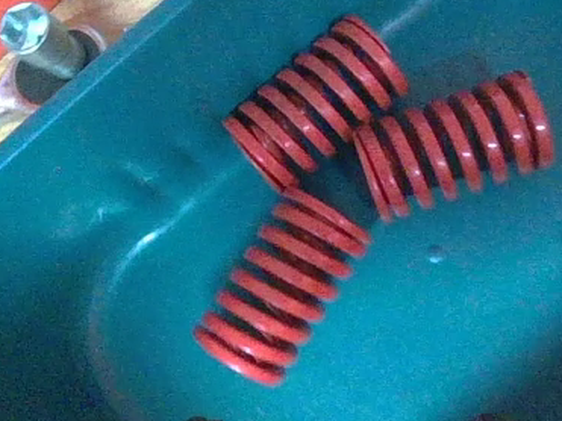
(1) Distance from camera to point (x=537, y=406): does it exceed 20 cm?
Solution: nope
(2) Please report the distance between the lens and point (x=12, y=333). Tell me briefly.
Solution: The estimated depth of point (x=12, y=333) from the camera is 16.6 cm.
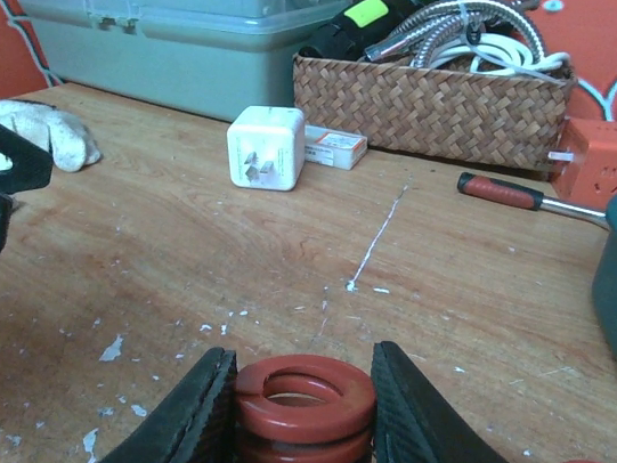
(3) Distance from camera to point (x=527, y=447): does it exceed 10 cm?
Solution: yep
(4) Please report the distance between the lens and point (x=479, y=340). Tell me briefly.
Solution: The estimated depth of point (x=479, y=340) from the camera is 24.9 cm.
